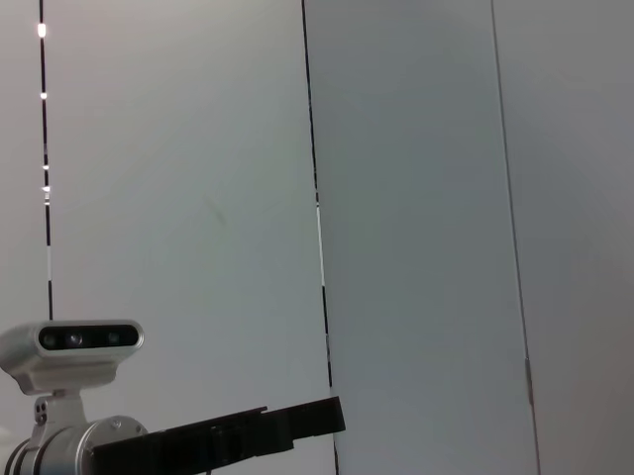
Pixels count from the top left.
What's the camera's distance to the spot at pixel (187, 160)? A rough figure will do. Depth: 90 centimetres.
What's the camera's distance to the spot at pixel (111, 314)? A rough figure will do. Depth: 83 centimetres.
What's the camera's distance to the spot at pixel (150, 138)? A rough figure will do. Depth: 87 centimetres.
